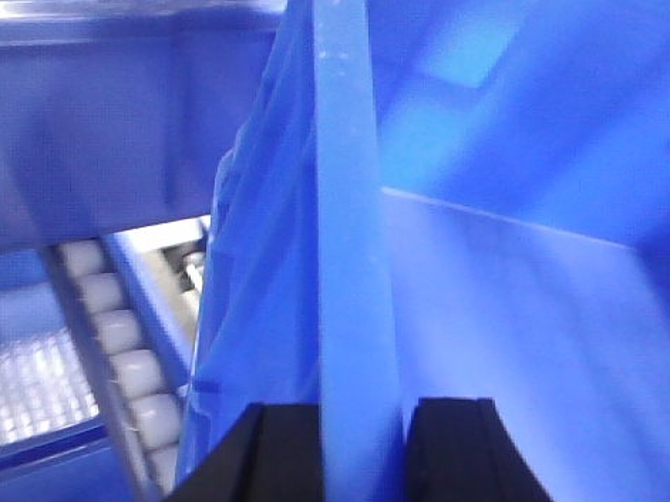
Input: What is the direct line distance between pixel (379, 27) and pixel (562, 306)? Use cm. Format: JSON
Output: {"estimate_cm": 18.2}
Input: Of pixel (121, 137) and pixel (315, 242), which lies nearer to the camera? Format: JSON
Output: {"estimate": "pixel (315, 242)"}
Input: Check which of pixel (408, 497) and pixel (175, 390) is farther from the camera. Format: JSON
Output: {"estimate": "pixel (175, 390)"}
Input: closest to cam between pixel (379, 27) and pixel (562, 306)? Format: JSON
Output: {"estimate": "pixel (379, 27)"}
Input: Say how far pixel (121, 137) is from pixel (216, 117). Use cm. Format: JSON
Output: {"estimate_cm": 6.2}
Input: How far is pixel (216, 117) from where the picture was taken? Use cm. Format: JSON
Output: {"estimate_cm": 46.8}
